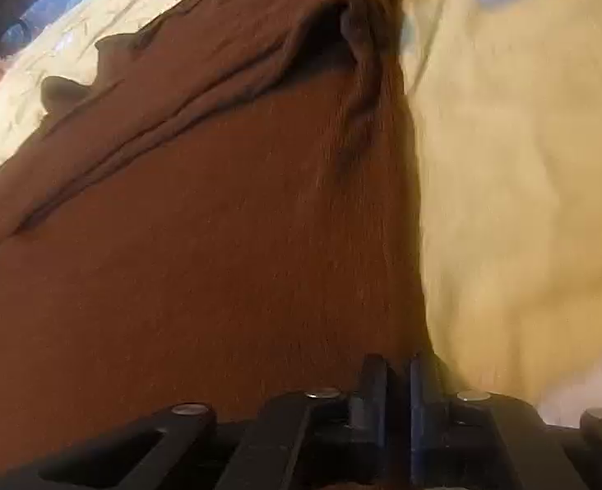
**Question:** Find how much deeper the spot at (277, 133) is than the spot at (302, 385) in this image.
**Answer:** ~8.9 cm

**Question:** What's the distance between the spot at (306, 291) and the spot at (277, 133)?
**Answer:** ~9.6 cm

**Question:** What's the depth to the spot at (299, 278)?
**Answer:** ~22.0 cm

**Question:** Find which of the spot at (391, 330) and the spot at (61, 226) lies farther from the camera.
**Answer:** the spot at (61, 226)

**Question:** Check whether the distance from the camera to the spot at (306, 291) exceeds 50 cm.
**Answer:** no

**Question:** Range to the spot at (413, 126)?
**Answer:** ~23.1 cm

